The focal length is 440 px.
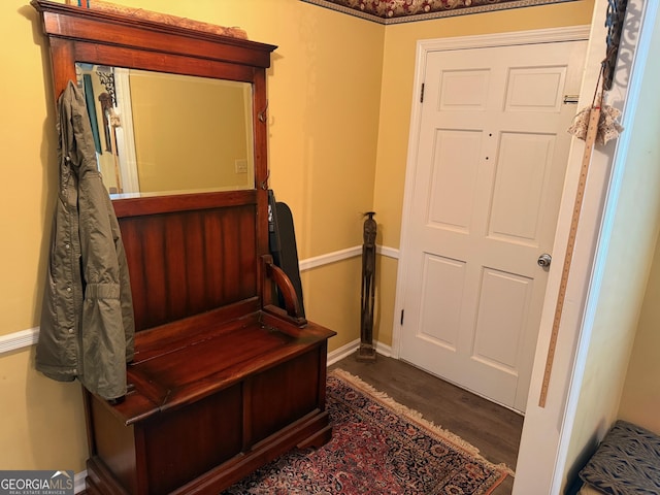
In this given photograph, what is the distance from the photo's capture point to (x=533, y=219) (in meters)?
2.38

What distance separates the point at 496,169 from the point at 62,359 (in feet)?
7.37

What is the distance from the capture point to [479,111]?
2.51 metres

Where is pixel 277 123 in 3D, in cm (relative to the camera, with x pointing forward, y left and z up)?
(234, 27, 66)

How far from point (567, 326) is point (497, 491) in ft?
3.50

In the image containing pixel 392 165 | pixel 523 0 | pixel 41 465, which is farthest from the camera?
pixel 392 165

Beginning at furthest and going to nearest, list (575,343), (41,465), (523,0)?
(523,0) > (41,465) > (575,343)

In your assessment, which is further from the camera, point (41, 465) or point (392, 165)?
point (392, 165)

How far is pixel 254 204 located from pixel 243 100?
480 mm

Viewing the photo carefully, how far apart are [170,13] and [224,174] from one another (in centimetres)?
68

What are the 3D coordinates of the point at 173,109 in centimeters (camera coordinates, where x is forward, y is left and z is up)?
(183, 64, 57)

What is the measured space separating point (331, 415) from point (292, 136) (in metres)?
1.56

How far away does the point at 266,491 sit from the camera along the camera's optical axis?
195 cm

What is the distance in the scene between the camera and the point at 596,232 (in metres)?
1.28

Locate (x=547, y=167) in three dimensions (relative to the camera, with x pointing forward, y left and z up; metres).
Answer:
(2.29, -1.12, 0.41)

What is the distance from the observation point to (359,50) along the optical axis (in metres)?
2.67

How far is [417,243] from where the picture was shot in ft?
9.50

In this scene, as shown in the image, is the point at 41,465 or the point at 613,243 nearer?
the point at 613,243

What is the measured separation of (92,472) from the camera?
6.00 ft

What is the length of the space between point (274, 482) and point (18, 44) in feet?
6.47

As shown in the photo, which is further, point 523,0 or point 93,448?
point 523,0

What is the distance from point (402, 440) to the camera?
2.29 metres

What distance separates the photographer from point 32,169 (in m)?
1.57
